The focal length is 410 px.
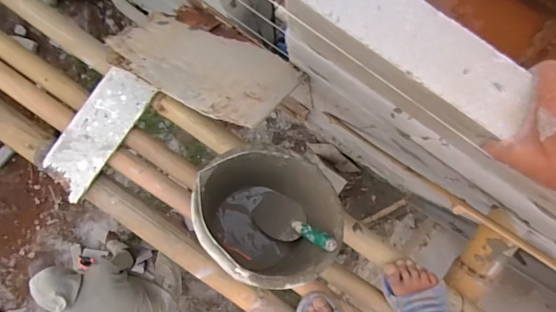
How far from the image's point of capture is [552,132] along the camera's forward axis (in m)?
0.40

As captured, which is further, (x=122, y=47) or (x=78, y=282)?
(x=78, y=282)

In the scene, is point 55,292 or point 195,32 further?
point 55,292

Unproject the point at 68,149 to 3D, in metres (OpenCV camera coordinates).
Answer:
(-0.470, -0.014, 0.904)

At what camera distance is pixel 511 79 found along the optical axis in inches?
17.15

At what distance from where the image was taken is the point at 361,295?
3.123ft

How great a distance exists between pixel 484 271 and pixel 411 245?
1.90 meters

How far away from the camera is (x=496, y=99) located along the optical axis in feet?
1.44

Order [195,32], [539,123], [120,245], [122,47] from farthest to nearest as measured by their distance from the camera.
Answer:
1. [120,245]
2. [195,32]
3. [122,47]
4. [539,123]

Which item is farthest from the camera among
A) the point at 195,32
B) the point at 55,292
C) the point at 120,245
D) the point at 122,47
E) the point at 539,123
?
the point at 120,245

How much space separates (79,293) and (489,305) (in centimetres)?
206.5

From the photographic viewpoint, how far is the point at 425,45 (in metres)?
0.44

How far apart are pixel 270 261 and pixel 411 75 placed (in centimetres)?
60.0

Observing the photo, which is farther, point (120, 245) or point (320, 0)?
point (120, 245)

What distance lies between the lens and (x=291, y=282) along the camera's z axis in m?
0.74

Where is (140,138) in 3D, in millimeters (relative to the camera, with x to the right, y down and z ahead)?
(-318, -41, 939)

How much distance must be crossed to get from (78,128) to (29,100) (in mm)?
145

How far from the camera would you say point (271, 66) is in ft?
2.98

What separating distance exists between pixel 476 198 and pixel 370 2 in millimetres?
744

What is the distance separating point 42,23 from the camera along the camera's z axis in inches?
37.23

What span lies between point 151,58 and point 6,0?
422 millimetres

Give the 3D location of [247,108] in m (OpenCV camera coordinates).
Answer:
(-0.060, -0.093, 0.789)

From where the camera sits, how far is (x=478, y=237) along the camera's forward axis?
98.3 cm
